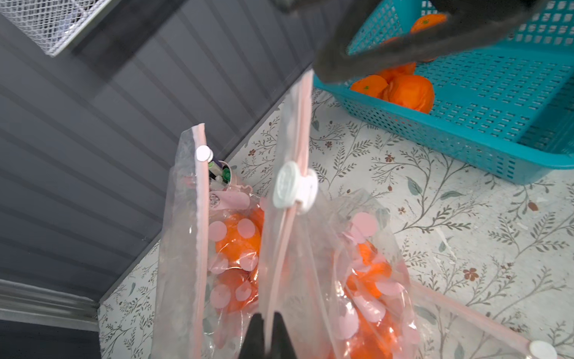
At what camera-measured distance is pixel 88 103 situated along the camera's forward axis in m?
0.417

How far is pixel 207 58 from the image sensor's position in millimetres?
512

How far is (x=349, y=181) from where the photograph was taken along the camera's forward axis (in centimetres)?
43.7

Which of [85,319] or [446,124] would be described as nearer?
[446,124]

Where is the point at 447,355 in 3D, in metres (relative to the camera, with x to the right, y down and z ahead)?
(0.167, 0.174, 0.285)

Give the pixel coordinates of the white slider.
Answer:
[294, 190]

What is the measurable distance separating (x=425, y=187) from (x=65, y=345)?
73.2 cm

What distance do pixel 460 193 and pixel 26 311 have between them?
30.74 inches

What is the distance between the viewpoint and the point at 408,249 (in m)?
0.350

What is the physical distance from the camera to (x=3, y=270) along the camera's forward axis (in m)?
0.434

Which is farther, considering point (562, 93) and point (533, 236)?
point (562, 93)

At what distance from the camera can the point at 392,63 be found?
11.8 cm

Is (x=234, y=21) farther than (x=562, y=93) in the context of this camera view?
Yes

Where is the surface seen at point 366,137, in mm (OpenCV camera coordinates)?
(138, -70, 466)

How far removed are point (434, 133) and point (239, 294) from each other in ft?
1.028

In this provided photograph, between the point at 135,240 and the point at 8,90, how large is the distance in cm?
35.6

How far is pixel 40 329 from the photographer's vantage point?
18.68 inches

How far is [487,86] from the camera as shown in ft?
1.357
